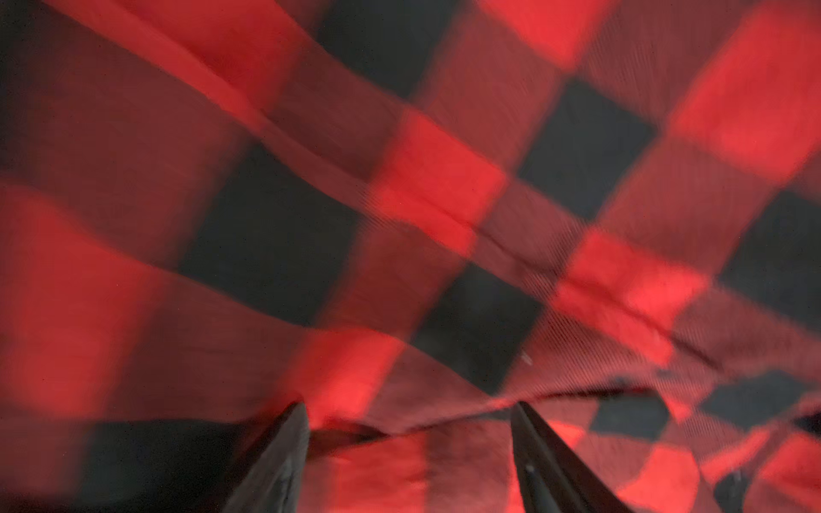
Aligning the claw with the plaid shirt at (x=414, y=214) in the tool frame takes 0.3 centimeters right and 5.5 centimeters up.
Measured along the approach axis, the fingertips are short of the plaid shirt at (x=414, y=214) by 3.4 centimeters.
